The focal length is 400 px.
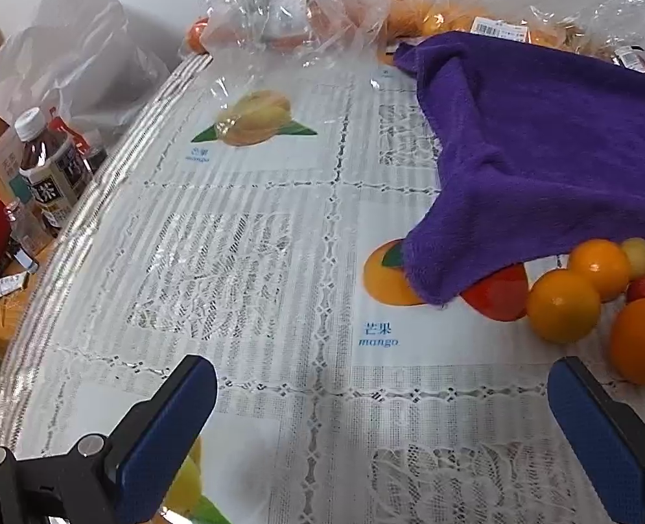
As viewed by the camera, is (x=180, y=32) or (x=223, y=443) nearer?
(x=223, y=443)

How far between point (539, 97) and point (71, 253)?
37.2 cm

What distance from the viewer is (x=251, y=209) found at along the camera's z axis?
222 millimetres

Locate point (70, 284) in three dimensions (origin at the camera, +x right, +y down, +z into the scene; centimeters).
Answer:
(-14.7, 1.4, 19.8)

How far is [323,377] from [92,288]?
5.38 inches

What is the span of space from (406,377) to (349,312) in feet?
0.129

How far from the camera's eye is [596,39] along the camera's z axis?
30.1 centimetres

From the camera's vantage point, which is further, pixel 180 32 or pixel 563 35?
pixel 180 32

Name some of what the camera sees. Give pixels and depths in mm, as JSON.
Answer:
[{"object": "towel", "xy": [596, 146], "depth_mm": 240}]

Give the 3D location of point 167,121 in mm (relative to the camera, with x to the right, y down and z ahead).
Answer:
(-126, -108, 287)

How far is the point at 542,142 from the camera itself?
0.242 m

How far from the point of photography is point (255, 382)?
16.1 cm

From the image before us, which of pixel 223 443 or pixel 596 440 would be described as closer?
pixel 596 440

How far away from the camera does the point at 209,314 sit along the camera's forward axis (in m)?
0.183

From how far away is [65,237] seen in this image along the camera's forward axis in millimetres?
223

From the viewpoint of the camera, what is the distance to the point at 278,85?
0.303 meters

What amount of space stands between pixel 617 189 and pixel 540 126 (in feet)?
0.255

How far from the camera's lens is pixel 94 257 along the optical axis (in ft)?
0.685
